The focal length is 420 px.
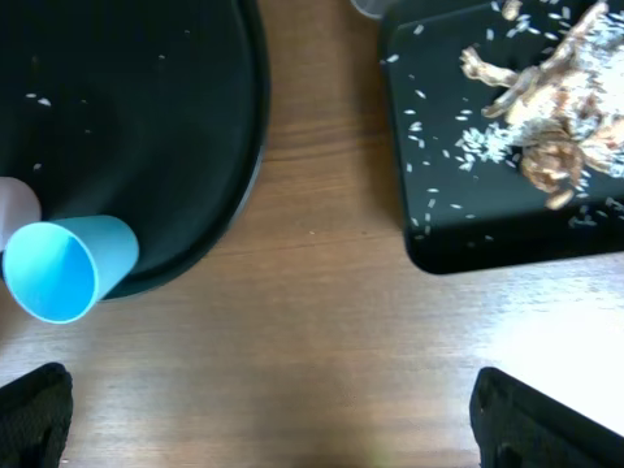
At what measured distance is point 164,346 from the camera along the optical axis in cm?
39.3

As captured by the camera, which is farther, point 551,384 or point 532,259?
point 551,384

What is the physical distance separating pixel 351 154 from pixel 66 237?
0.242 metres

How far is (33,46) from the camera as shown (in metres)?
0.330

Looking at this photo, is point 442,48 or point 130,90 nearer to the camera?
point 442,48

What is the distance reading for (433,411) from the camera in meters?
0.384

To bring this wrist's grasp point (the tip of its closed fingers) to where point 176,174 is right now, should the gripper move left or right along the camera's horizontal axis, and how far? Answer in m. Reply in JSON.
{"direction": "left", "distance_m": 0.105}

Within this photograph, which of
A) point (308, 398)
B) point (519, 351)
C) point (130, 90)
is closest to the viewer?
point (130, 90)

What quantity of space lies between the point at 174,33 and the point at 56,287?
0.223 meters

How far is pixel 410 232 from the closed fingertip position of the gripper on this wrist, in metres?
0.262

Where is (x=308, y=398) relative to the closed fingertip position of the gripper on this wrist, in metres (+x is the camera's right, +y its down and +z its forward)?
(0.006, 0.117, 0.298)

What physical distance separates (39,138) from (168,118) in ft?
0.405

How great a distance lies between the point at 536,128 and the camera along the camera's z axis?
313 millimetres

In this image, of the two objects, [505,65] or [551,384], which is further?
[551,384]

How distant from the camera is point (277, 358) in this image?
1.262ft

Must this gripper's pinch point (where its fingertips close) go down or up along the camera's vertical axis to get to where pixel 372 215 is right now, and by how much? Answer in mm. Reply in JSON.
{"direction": "up", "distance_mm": 50}

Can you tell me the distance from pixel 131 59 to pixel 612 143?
359mm

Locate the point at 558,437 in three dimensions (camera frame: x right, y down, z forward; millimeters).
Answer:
(39, 32, 71)

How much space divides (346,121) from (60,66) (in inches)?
9.55

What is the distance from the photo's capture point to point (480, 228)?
338 mm

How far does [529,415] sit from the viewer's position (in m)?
0.078

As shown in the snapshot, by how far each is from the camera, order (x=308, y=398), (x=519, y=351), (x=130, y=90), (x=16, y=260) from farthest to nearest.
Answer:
(x=308, y=398) → (x=519, y=351) → (x=130, y=90) → (x=16, y=260)

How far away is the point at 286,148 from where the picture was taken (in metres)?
0.337

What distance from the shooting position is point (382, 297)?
1.185ft

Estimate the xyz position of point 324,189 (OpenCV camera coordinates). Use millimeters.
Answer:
(9, -36, 343)

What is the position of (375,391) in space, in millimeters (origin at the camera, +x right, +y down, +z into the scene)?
(55, 141, 384)

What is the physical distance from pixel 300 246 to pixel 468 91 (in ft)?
0.561
